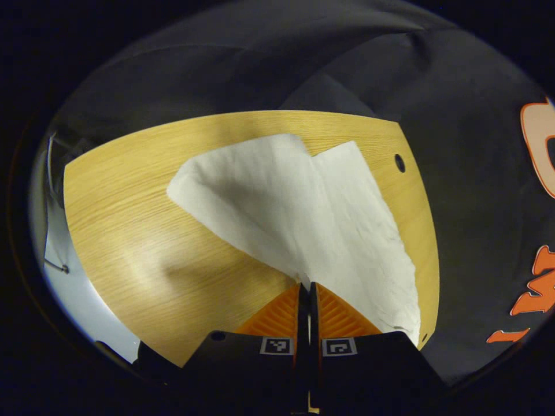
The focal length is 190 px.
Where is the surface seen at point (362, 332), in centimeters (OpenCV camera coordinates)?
(3.8, 6.9, 6.3)

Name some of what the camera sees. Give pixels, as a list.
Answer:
- black cloth wall (476, 173)
- light wooden table (129, 231)

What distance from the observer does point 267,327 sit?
7.6 cm

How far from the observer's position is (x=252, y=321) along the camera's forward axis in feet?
0.270

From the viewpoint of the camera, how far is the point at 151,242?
11.9cm

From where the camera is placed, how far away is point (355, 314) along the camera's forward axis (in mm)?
80

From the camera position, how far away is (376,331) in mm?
61

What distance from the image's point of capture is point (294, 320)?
0.268 feet

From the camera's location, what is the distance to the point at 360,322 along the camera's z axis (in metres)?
0.071

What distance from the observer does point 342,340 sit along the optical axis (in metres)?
0.056

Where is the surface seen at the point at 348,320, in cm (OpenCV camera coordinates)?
(3.5, 6.9, 7.6)
